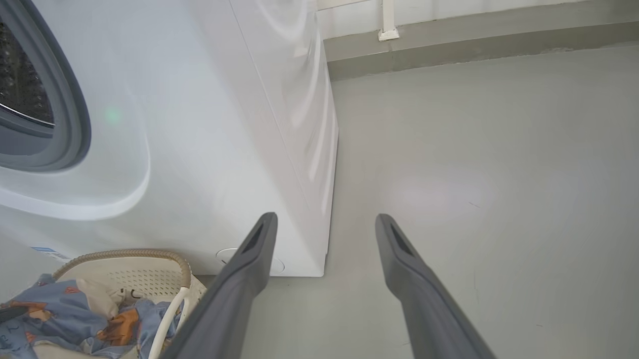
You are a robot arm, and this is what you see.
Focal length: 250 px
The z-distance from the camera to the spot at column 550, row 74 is 684 millimeters.
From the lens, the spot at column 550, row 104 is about 593 millimeters away.
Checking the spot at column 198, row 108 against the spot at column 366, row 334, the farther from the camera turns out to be the spot at column 366, row 334.
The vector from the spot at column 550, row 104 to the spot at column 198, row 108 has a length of 789 millimeters.
